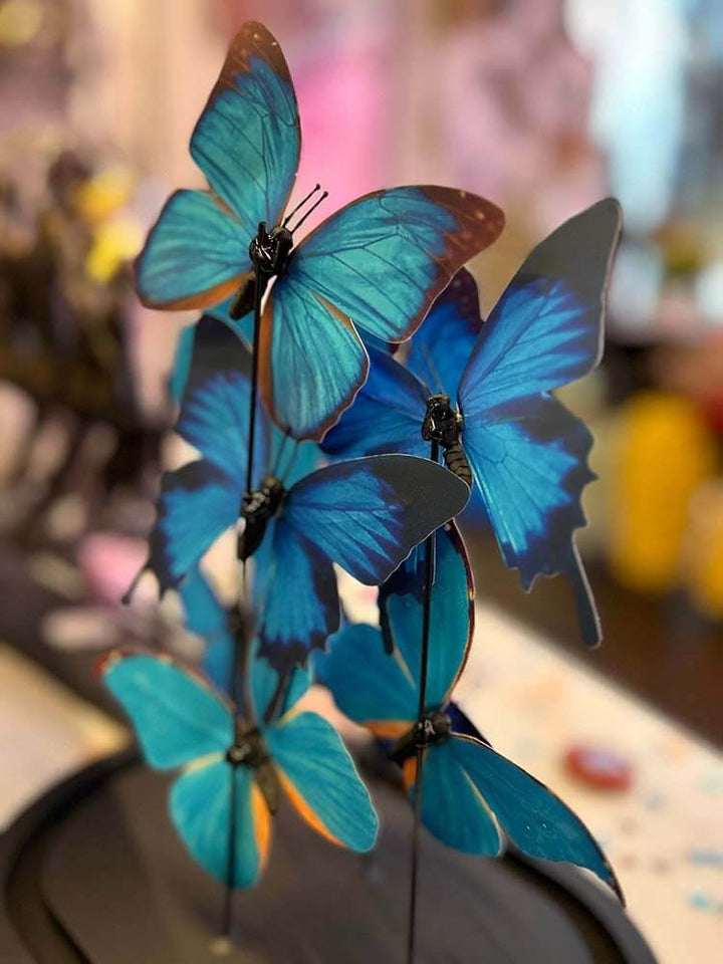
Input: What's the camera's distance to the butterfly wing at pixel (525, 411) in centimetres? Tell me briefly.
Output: Depth: 38.6 cm.
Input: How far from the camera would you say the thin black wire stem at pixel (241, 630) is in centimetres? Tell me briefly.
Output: Roughly 44.4 cm.
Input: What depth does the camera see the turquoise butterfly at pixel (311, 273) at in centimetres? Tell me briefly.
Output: Looks like 38.9 cm.
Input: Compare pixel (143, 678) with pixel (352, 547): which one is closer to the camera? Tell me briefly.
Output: Pixel (352, 547) is nearer the lens.
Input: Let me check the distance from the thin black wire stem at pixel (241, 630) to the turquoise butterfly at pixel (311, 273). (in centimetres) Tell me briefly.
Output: About 10.5 cm.
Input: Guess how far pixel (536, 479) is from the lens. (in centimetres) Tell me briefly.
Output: I'd say 39.2 cm.
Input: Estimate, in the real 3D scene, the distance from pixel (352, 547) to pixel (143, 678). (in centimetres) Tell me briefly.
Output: Around 9.7 cm.
